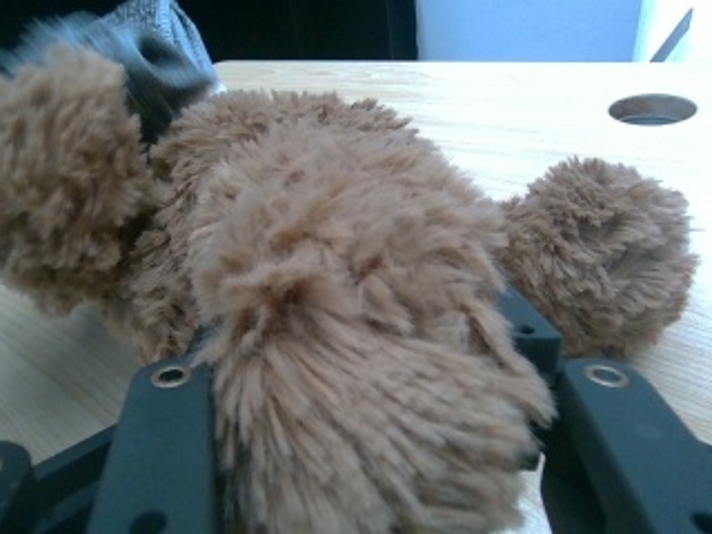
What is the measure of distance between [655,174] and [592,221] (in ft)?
0.437

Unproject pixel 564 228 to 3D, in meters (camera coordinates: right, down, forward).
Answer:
(0.086, -0.016, 0.207)

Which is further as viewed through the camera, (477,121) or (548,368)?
(477,121)

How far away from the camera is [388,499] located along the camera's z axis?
0.062m

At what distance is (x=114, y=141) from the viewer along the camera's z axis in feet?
0.392

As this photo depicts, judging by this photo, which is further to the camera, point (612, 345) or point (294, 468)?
point (612, 345)

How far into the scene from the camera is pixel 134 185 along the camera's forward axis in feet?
0.395

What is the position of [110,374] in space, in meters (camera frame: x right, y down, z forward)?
(-0.131, 0.057, 0.247)

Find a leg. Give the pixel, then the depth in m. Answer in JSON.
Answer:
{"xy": [348, 368], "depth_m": 0.068}

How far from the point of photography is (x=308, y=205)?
0.079 metres

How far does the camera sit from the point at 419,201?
81 millimetres

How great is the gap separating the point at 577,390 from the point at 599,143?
31.8cm

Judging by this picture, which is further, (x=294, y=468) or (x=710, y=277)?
(x=710, y=277)

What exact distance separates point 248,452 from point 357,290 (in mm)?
28

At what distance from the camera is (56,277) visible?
0.127 m

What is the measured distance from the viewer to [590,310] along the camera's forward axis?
201 mm

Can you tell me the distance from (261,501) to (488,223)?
5.4cm

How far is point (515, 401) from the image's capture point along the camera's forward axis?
0.229 ft
